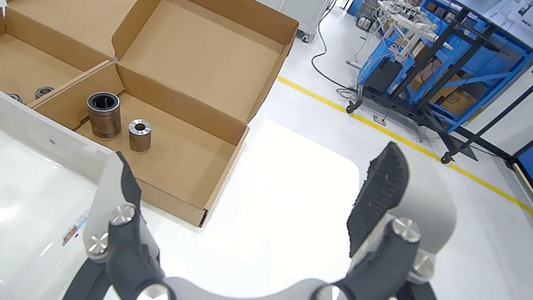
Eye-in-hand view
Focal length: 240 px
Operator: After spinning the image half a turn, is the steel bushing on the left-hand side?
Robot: no
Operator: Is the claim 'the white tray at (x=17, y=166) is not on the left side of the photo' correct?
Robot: no
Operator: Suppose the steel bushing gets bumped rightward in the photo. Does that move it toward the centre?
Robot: yes
